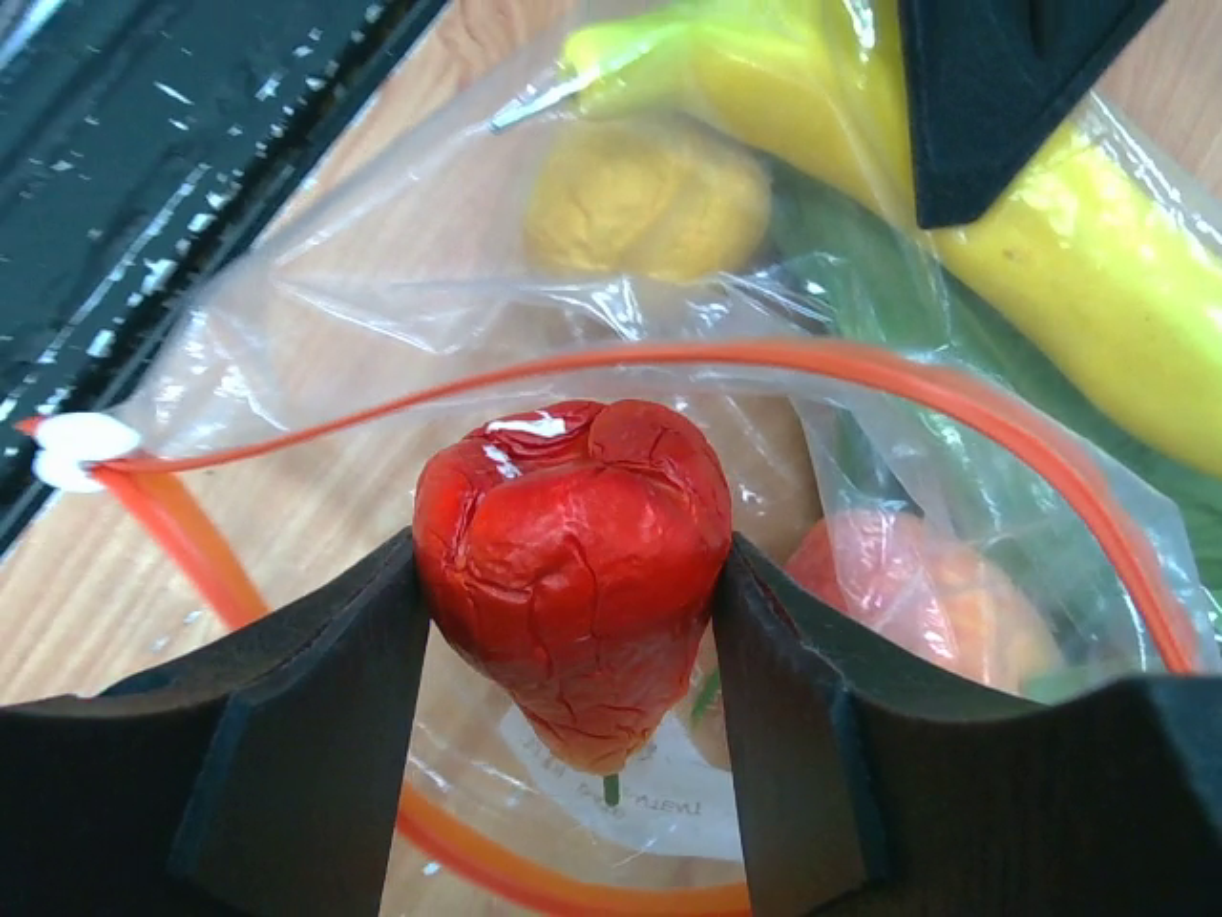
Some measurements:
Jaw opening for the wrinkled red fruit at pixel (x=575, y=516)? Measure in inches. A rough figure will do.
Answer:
about 2 in
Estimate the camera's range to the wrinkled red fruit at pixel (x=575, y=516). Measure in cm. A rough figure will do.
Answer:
about 11 cm
